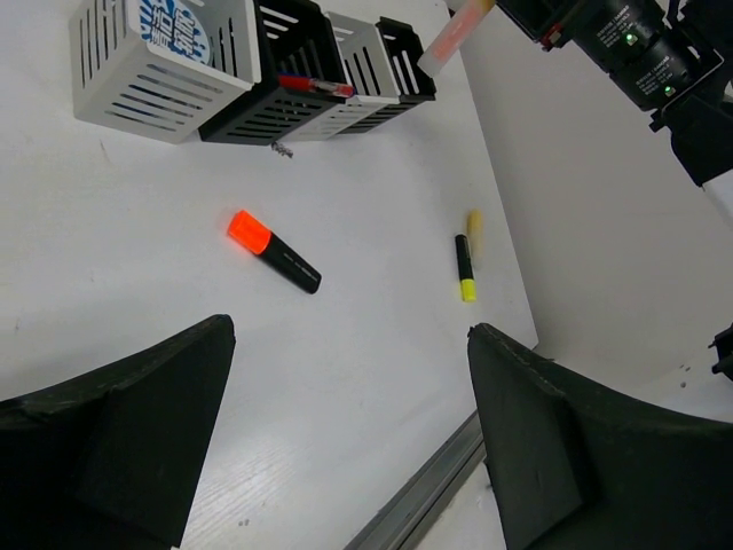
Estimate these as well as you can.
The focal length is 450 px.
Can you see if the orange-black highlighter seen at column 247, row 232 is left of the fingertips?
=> Yes
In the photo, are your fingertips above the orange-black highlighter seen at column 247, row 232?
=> No
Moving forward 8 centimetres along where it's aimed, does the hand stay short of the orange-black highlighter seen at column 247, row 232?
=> Yes
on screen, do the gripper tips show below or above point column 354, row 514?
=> Above
